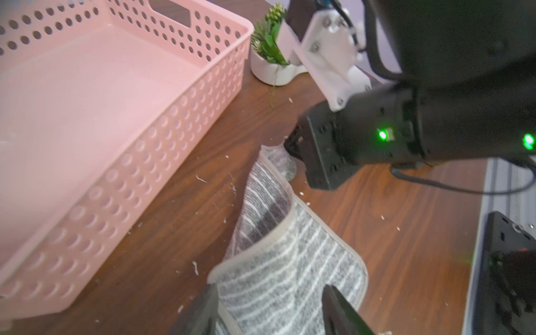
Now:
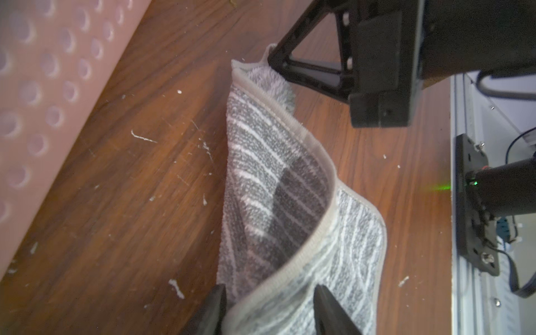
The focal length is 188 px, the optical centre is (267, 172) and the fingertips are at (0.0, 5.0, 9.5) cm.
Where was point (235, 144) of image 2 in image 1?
[247, 186]
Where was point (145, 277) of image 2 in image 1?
[181, 255]
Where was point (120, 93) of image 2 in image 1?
[196, 155]
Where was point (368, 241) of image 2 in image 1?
[347, 282]
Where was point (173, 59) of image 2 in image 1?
[228, 139]
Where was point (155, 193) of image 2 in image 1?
[199, 210]
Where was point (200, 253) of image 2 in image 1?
[214, 251]
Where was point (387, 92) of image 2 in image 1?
[316, 172]
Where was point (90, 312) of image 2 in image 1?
[151, 264]
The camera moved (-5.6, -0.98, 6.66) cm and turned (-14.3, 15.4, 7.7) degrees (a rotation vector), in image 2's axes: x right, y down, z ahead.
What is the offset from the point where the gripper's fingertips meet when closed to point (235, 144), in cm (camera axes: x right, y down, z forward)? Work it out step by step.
In image 1: (247, 186)
Lens distortion: small
Corrected for the turn = (247, 186) rotated by (14.3, -15.4, -7.7) degrees = (191, 144)
Shift in x = 191 − 235 = -44 px
Pixels from centre = 191 − 267 = -76 px
Depth = (focal length × move right − pixels from centre × move ahead) ÷ shift = (188 × (-5.6) − (-76) × 6.66) ÷ (-44) = (-1052.8 − (-506.16)) ÷ (-44) = -546.64 ÷ (-44) = 12.4 cm
Right of the camera = (x − centre x) × depth ÷ focal length = (235 − 267) × 12.4 ÷ 188 = -2.1 cm
Down from the camera = (y − centre y) × depth ÷ focal length = (144 − 172) × 12.4 ÷ 188 = -1.8 cm
From the fingertips = (right, down, depth) − fingertips = (-2.1, -1.8, 12.4) − (0.0, 5.0, 9.5) = (-2.1, -6.8, 2.9) cm
Between the fingers? no
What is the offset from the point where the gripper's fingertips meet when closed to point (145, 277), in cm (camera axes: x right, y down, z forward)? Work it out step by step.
In image 1: (181, 255)
Lens distortion: small
Corrected for the turn = (181, 255) rotated by (14.3, -15.4, -7.7) degrees = (132, 227)
Shift in y = 227 − 277 = -50 px
Pixels from centre = 227 − 172 = 55 px
Depth = (focal length × move down − pixels from centre × move ahead) ÷ shift = (188 × (-0.98) − 55 × 6.66) ÷ (-50) = (-184.24 − 366.3) ÷ (-50) = -550.54 ÷ (-50) = 11.0 cm
Right of the camera ≈ -7.2 cm
Down from the camera ≈ 5.8 cm
From the fingertips = (right, down, depth) − fingertips = (-7.2, 5.8, 11.0) − (0.0, 5.0, 9.5) = (-7.2, 0.8, 1.5) cm
Between the fingers? no
